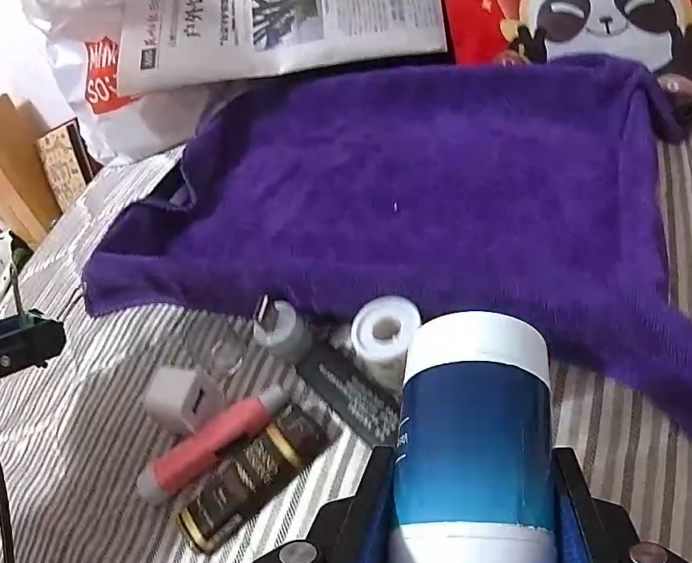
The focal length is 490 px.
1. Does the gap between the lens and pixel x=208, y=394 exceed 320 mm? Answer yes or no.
no
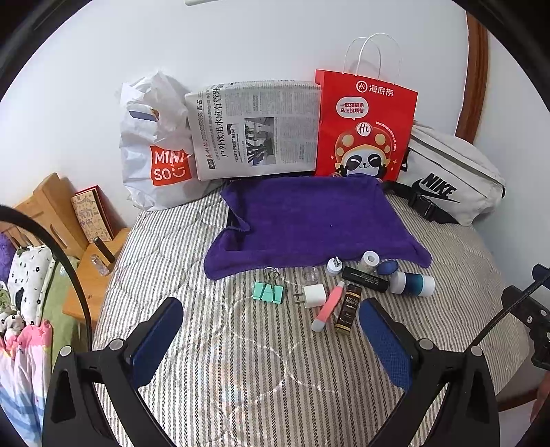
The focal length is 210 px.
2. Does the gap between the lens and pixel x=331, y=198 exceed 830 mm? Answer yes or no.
no
